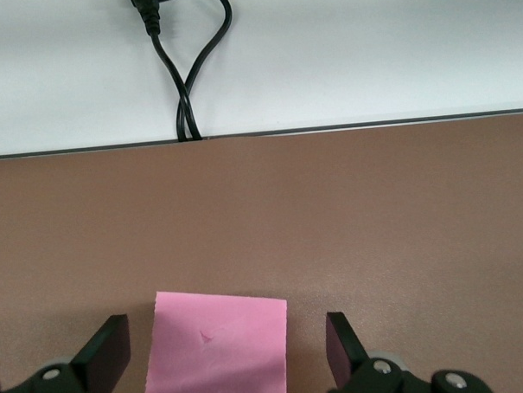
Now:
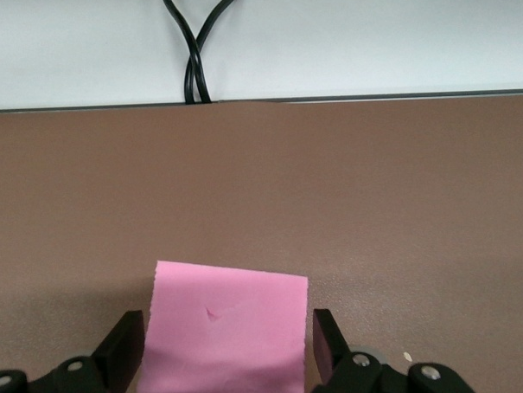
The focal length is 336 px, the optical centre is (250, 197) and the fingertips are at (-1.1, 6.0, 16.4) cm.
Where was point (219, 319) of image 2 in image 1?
[212, 340]
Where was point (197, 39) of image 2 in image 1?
[186, 81]
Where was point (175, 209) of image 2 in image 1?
[171, 239]
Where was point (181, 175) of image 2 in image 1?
[175, 207]
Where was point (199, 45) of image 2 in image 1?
[188, 87]
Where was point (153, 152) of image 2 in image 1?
[149, 188]
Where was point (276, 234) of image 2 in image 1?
[264, 257]
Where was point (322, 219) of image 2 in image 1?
[305, 242]
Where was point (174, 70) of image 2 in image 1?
[166, 110]
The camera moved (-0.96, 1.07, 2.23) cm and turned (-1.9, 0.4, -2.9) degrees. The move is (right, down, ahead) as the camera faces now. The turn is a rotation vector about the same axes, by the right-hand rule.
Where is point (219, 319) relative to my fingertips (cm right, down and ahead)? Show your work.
Match in image 1: (212, 340)
Lens distortion: small
With the camera's turn undone = (212, 340) rotated by (1.9, -0.4, 2.9) degrees = (203, 325)
Parallax in x = 203 − 219 = -16 px
Pixels from centre = 203 − 250 = -47 px
Depth = (focal length × move right − pixels from centre × move ahead) / parallax = (336 × (-0.96) − (-47) × 2.23) / (-16) = (-322.56 − (-104.81)) / (-16) = -217.75 / (-16) = 13.6 cm
Right of the camera = (x − centre x) × depth / focal length = (219 − 250) × 13.6 / 336 = -1.3 cm
Down from the camera = (y − centre y) × depth / focal length = (319 − 197) × 13.6 / 336 = 4.9 cm
From the fingertips = (right, down, depth) − fingertips = (-1.3, 4.9, 13.6) − (-1.1, 6.0, 16.4) = (-0.2, -1.1, -2.8) cm
Between the fingers? maybe
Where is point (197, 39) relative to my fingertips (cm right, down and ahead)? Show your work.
Match in image 1: (186, 81)
Lens distortion: small
With the camera's turn undone = (186, 81) rotated by (1.9, -0.4, 2.9) degrees = (189, 65)
Parallax in y = 65 − 39 = 26 px
Pixels from centre = 65 − 197 = -132 px
Depth = (focal length × move down − pixels from centre × move ahead) / parallax = (336 × 1.07 − (-132) × 2.23) / 26 = (359.52 − (-294.36)) / 26 = 653.88 / 26 = 25.1 cm
Right of the camera ≈ -4.0 cm
Down from the camera ≈ -12.0 cm
From the fingertips = (right, down, depth) − fingertips = (-4.0, -12.0, 25.1) − (-1.1, 6.0, 16.4) = (-2.9, -18.0, 8.7) cm
Between the fingers? no
